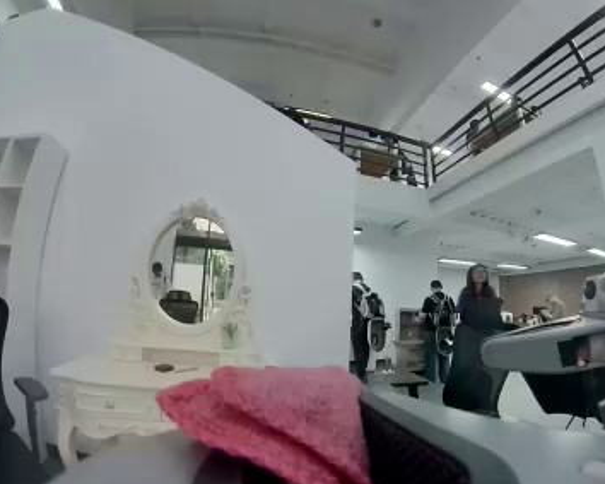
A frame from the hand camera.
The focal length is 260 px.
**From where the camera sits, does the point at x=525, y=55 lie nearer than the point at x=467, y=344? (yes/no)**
No

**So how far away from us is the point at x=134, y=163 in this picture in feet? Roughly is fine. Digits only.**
5

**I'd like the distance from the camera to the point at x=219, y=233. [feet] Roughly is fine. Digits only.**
5

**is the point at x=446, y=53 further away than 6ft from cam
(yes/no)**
Yes

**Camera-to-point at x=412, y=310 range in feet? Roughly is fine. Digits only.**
15

